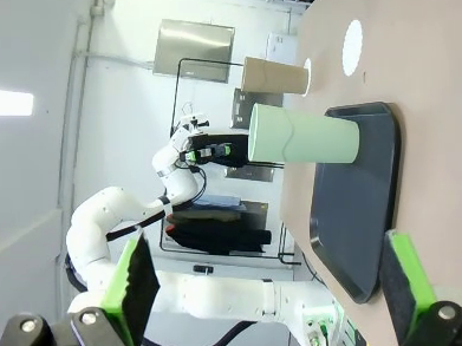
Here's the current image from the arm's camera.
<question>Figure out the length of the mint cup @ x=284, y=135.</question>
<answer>It comes to about 160 mm.</answer>
